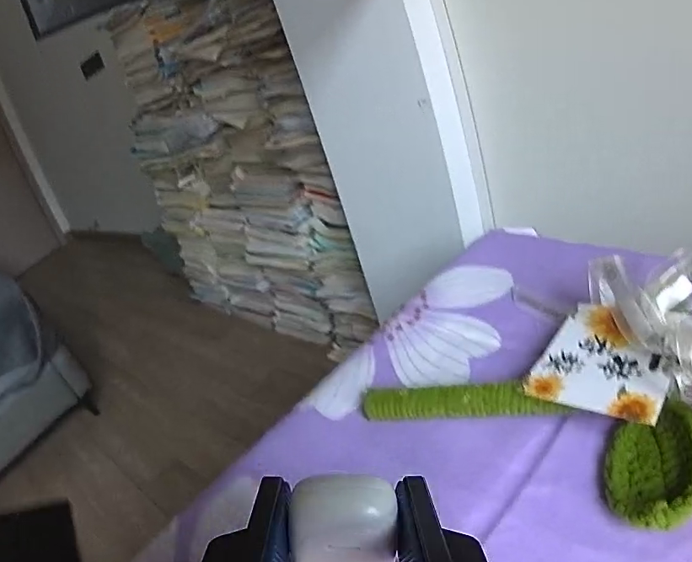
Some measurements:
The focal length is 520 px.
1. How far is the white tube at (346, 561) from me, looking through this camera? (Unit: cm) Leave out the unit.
9.8
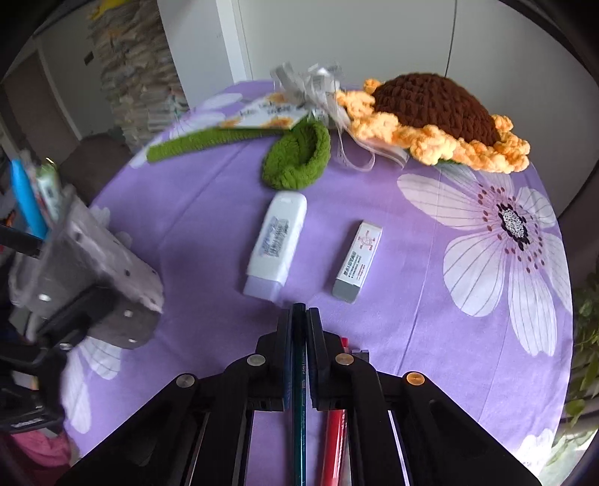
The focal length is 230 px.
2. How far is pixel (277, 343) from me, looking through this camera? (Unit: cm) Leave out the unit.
8.7
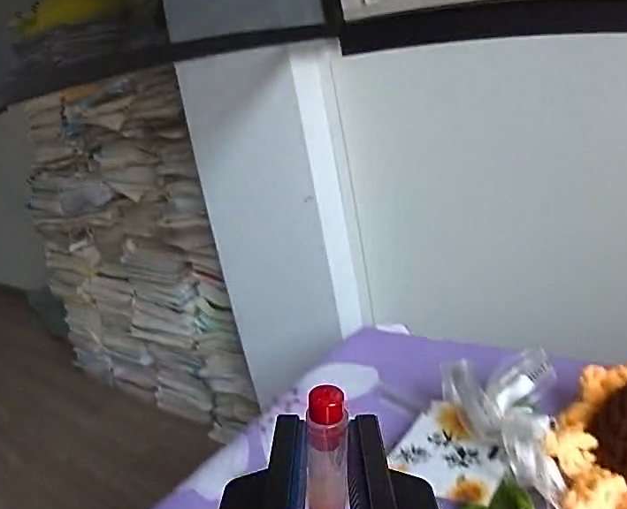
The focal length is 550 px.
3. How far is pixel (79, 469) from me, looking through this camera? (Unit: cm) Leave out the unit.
124.1
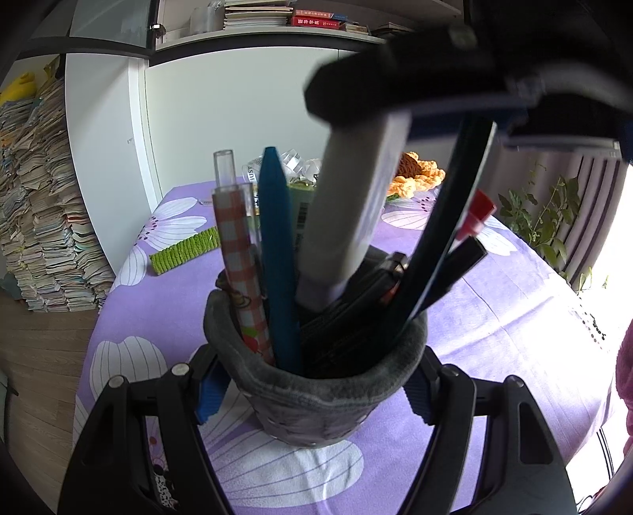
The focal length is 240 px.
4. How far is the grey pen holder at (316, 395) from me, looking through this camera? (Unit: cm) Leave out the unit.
5.4
